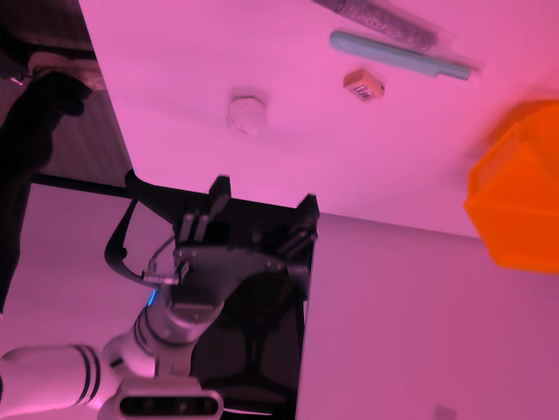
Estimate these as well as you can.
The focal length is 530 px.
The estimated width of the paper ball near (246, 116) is 4.0 centimeters.
